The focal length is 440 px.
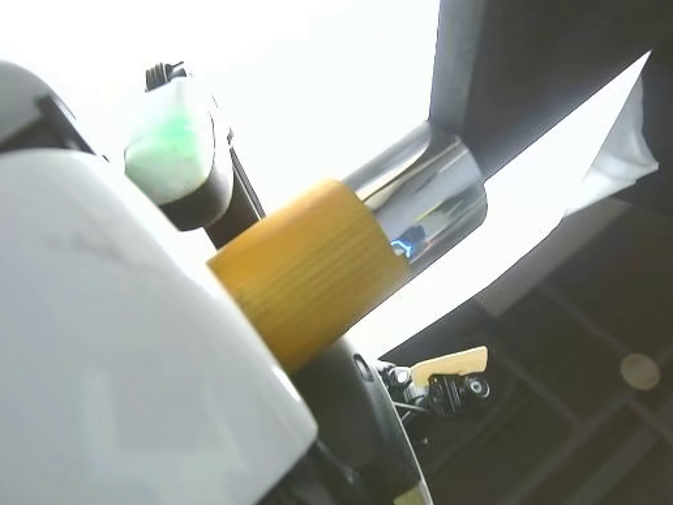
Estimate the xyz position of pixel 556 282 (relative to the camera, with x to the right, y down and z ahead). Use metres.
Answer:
(1.072, 0.148, 2.114)

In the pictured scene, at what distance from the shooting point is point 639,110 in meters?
0.57

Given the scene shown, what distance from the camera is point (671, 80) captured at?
54.4cm

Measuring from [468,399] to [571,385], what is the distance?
6.791ft

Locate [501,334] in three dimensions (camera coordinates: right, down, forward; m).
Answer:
(0.819, 0.410, 2.129)

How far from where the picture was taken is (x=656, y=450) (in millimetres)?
1903

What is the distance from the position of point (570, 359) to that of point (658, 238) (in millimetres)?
734

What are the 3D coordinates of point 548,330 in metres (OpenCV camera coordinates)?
(1.044, 0.386, 2.107)

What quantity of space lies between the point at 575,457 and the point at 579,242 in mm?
1033

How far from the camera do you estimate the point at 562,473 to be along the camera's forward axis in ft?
6.34

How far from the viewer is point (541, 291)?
6.948 feet

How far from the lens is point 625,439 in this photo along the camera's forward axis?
6.352 ft

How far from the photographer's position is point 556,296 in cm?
211.3

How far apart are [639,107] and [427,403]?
1.608ft

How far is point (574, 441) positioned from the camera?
1.97 m

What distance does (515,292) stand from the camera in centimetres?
212.6

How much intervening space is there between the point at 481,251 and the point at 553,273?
5.621 feet

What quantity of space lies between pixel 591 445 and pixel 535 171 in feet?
6.51
